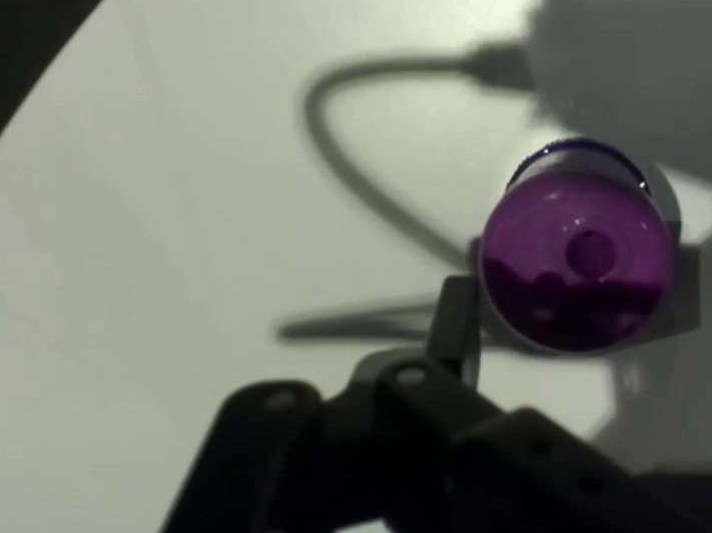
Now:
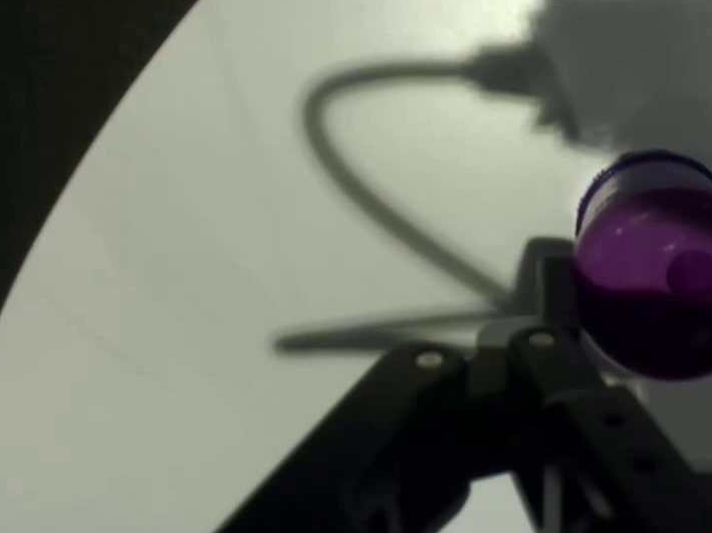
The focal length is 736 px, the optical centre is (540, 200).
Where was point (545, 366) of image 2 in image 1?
on the gripper
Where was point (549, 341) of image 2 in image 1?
on the gripper
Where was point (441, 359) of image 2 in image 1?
on the gripper
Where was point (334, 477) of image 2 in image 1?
on the gripper
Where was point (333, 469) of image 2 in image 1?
on the gripper
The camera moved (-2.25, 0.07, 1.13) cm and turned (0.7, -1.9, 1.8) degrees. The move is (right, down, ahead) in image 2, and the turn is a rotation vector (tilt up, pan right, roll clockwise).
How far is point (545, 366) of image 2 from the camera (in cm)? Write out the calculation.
In image 1: it moves with the camera, so can't triangulate
Estimated depth ≈ 11.6 cm
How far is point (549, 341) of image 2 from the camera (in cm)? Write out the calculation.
In image 1: it moves with the camera, so can't triangulate
Estimated depth ≈ 12.4 cm
